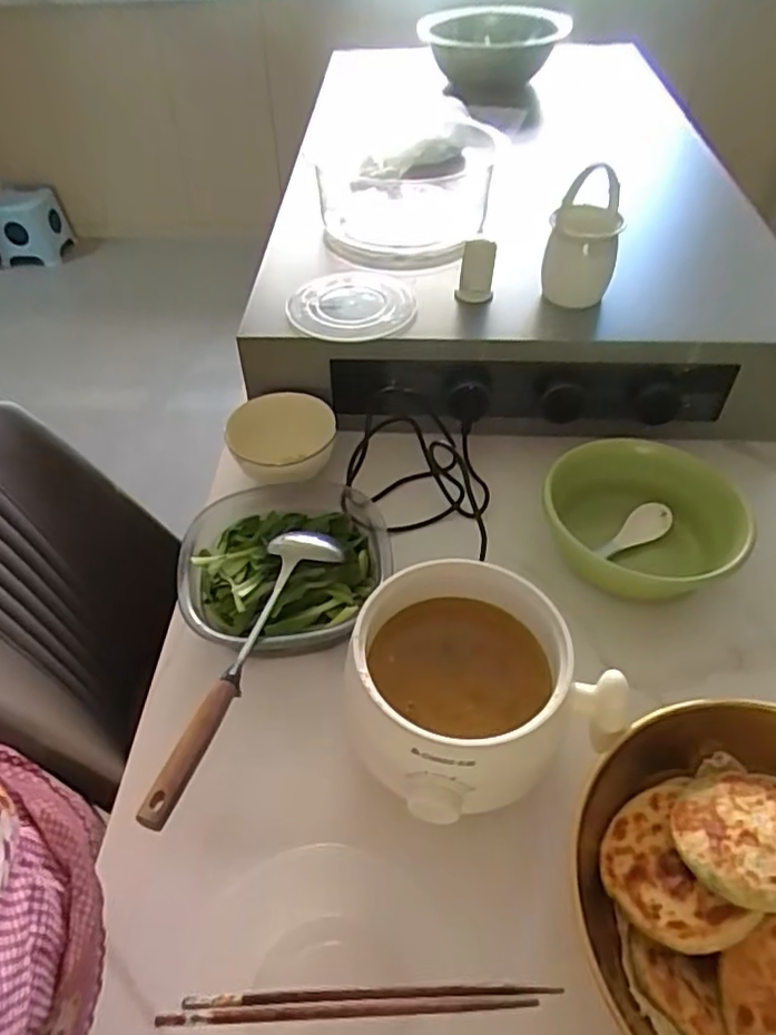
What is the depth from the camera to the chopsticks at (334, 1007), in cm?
41.8
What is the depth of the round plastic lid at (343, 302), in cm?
85.4
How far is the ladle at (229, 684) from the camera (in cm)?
62.4
